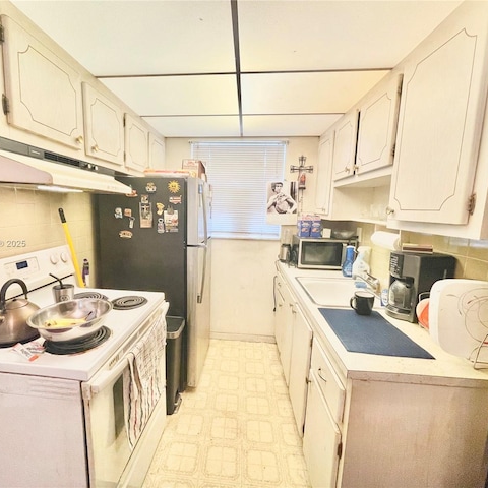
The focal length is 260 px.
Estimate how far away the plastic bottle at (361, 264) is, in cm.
213.1
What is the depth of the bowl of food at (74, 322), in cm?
111.5
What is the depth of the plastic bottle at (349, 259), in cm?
229.5
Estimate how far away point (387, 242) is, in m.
1.601
